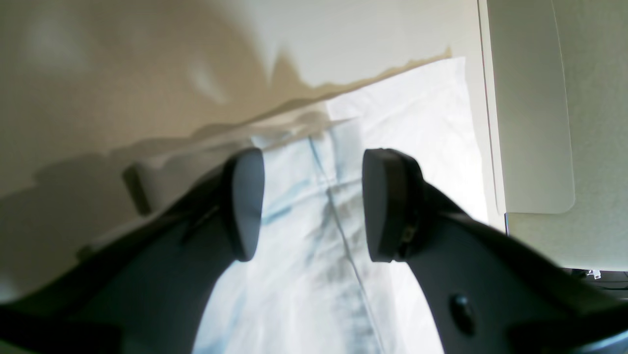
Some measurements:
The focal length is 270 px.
The spot at pixel column 70, row 179 — depth (cm)? -> 8.6
Do you think the spot at pixel column 83, row 189 or the spot at pixel column 470, row 145 is closer to the camera? -> spot at pixel column 83, row 189
Who's farther from the camera here, the spot at pixel column 107, row 199 or the spot at pixel column 405, row 137? -> spot at pixel column 405, row 137
How far off is the spot at pixel column 405, row 137 from the spot at pixel column 564, row 242 (cm)? -> 40.0
How far back from the lens is the spot at pixel column 353, row 60 (cm)? -> 20.5
I want to know how far the spot at pixel column 564, row 242 is from the camera. Use cm. -> 43.1
